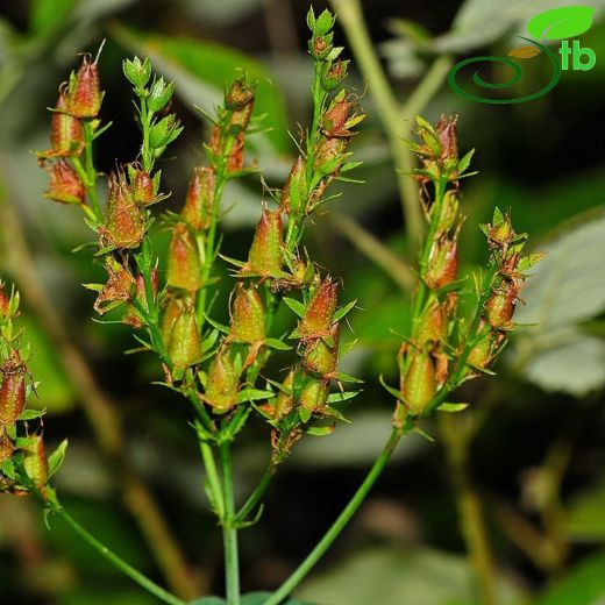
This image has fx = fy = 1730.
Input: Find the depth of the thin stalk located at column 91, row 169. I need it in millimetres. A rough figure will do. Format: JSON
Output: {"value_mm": 193}
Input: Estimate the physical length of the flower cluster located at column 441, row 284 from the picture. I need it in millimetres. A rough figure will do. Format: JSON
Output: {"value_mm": 32}
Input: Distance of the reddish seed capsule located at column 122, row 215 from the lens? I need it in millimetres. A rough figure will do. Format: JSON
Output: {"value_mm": 183}
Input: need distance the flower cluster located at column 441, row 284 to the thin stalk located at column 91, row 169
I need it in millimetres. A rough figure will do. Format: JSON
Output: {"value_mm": 41}
